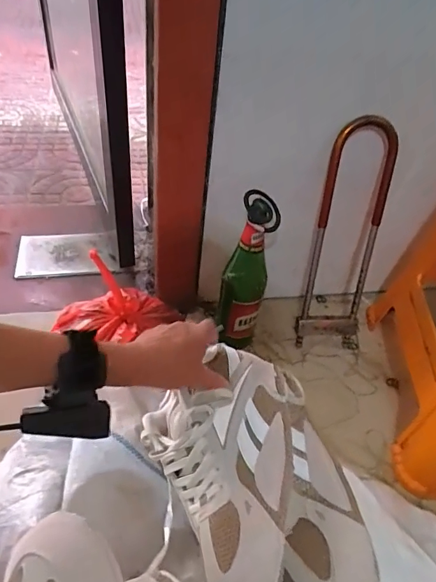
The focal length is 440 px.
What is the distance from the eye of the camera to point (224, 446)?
1.367 feet

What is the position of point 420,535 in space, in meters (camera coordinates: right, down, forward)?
(0.251, 0.303, 0.541)

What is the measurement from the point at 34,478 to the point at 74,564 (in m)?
0.155

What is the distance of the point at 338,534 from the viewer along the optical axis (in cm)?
38.4

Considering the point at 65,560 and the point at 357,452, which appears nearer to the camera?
the point at 65,560

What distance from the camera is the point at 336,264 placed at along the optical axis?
2.724 feet

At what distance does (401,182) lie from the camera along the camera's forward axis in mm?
893

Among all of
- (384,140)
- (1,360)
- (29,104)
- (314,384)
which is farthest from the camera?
(29,104)

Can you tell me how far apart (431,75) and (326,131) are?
0.246 meters

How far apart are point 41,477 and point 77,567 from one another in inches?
6.04

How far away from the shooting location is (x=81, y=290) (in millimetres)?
869

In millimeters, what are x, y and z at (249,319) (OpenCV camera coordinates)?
(51, 46, 709)

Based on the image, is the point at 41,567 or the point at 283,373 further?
the point at 283,373

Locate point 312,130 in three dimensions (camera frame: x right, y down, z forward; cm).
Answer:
(14.2, -24.2, 65.9)

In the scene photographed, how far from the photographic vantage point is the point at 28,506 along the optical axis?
17.02 inches

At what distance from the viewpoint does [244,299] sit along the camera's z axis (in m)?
0.679

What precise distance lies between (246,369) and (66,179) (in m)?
0.840

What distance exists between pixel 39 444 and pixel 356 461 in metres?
0.453

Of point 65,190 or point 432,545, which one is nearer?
point 432,545

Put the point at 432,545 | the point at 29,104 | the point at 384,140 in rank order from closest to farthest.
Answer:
the point at 432,545, the point at 384,140, the point at 29,104

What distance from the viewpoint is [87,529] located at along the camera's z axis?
0.347 metres

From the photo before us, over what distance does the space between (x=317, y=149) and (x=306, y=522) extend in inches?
20.74

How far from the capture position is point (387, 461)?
25.98 inches
